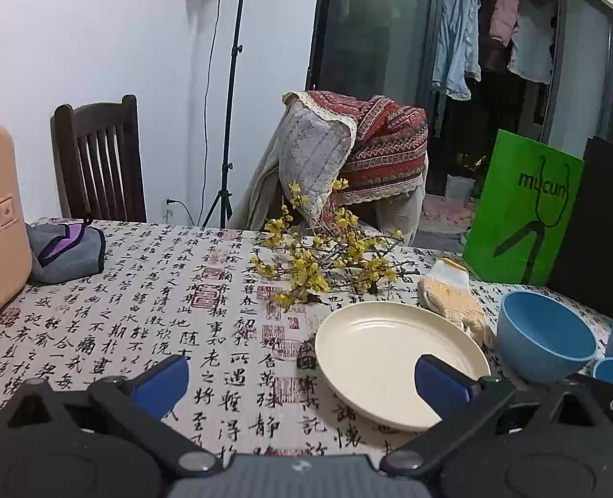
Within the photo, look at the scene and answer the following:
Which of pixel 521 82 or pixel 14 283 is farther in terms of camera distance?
pixel 521 82

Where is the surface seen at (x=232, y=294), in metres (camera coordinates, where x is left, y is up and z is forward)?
(0.100, -0.061, 0.471)

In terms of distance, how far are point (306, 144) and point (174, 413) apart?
0.854m

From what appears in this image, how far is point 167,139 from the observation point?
1.488 metres

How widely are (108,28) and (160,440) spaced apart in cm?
109.9

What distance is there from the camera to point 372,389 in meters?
0.342

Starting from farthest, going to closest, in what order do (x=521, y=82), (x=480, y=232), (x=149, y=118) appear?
(x=521, y=82) > (x=149, y=118) > (x=480, y=232)

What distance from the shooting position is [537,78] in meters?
2.356

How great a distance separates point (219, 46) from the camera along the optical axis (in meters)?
1.487

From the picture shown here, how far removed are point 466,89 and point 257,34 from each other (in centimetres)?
164.3

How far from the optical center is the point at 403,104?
192.3 cm

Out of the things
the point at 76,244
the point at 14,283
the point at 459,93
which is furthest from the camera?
the point at 459,93

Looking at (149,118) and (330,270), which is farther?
(149,118)

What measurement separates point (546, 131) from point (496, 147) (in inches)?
78.31

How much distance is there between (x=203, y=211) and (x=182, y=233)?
131.5 centimetres

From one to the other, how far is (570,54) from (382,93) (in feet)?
4.880

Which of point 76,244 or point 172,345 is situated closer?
point 172,345

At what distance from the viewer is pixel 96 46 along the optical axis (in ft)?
2.378

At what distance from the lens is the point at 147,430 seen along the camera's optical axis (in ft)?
0.209

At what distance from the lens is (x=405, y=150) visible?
106.9 cm

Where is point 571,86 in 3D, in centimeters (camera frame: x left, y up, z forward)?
(-184.4, 116.7, 178.0)

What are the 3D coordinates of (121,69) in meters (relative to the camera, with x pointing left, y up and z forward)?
(0.575, 0.572, 0.906)

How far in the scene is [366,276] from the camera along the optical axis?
0.520m
